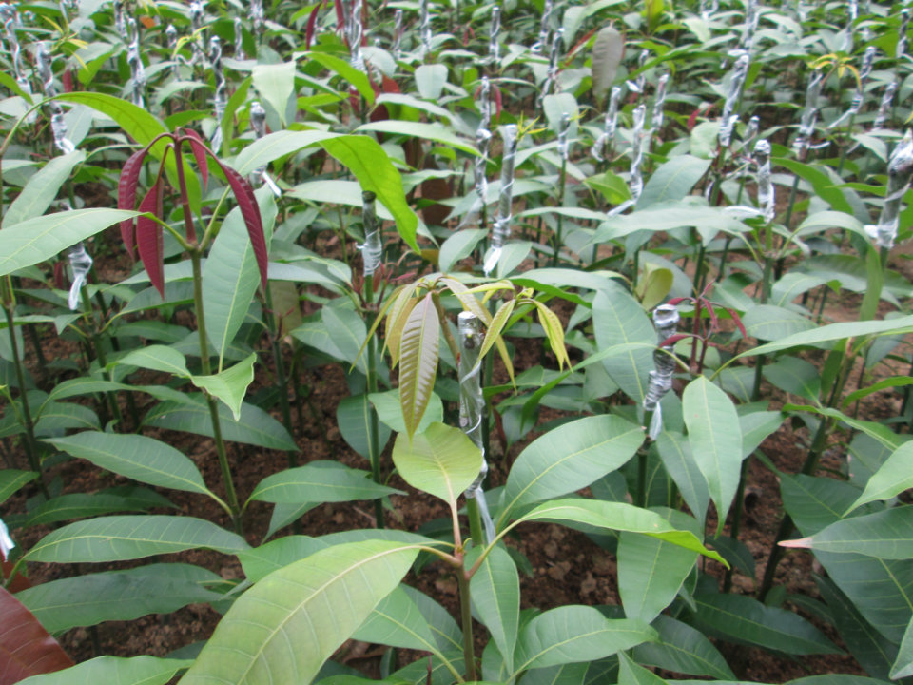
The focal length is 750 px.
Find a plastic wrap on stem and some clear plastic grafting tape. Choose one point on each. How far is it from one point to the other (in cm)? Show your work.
Plastic wrap on stem: at (502, 200), depth ≈ 63.2 cm
Clear plastic grafting tape: at (474, 407), depth ≈ 43.6 cm
Gap in the image plane ≈ 16.1 cm
Depth gap = 63.2 − 43.6 = 19.6 cm
Straight-line distance = √(gap in the image plane² + depth gap²) = √(16.1² + 19.6²) = 25.4 cm
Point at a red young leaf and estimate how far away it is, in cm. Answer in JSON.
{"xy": [249, 217], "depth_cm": 46.1}
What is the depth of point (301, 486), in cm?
56.1
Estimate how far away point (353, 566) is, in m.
0.354
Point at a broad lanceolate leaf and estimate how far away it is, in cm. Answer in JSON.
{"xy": [131, 538], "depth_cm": 49.8}
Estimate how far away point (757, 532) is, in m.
0.822
